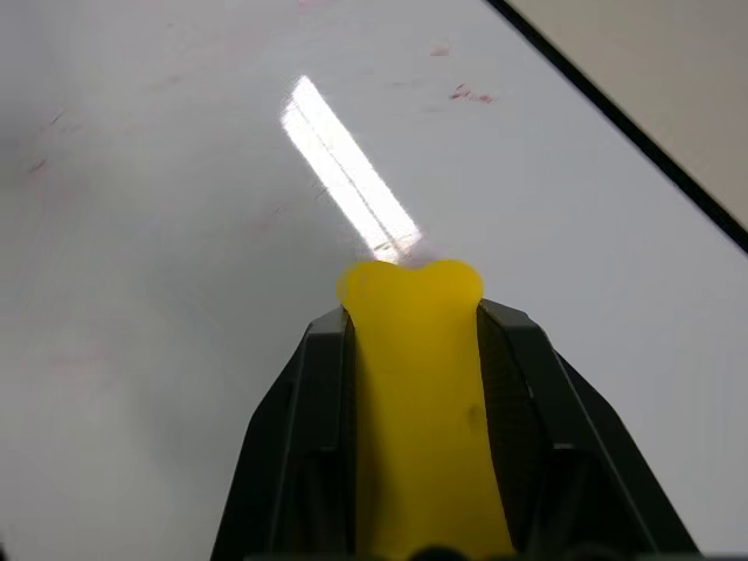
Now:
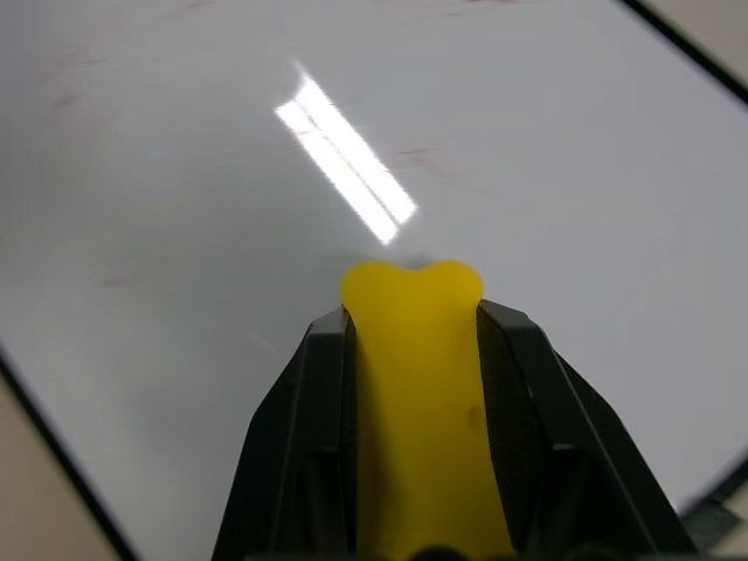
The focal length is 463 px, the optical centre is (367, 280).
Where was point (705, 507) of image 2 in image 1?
out of view
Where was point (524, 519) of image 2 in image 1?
on the gripper
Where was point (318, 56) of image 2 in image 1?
[263, 114]
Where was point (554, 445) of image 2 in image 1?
on the gripper
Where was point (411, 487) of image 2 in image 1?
moved
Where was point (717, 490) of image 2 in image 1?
out of view
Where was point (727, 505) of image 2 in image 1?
out of view
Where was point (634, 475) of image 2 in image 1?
on the gripper
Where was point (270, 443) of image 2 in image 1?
on the gripper
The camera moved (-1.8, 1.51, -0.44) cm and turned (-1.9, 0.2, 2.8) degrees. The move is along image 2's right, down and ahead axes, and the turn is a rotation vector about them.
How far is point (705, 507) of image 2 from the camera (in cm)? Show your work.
In image 1: out of view, so can't triangulate
Depth by eye ~ 11.0 cm
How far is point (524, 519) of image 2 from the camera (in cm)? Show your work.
In image 1: it moves with the camera, so can't triangulate
Depth by eye ~ 7.0 cm
